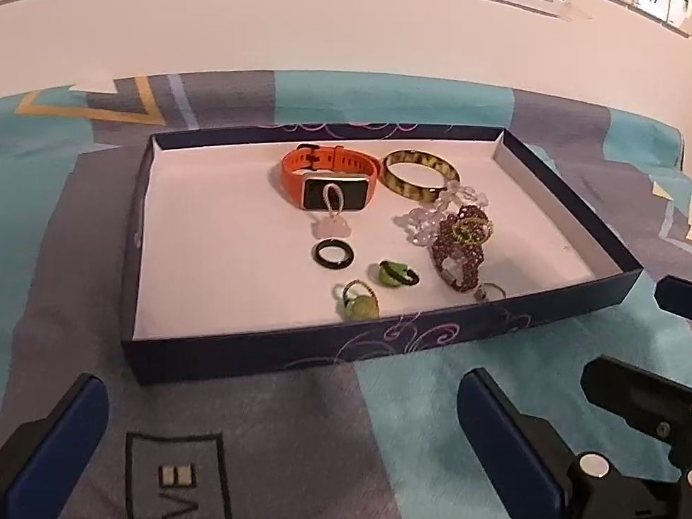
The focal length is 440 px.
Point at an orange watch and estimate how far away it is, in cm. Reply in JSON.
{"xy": [298, 177], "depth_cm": 26.8}
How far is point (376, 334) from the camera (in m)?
0.180
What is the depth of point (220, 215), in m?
0.271
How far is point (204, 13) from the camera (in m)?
0.333
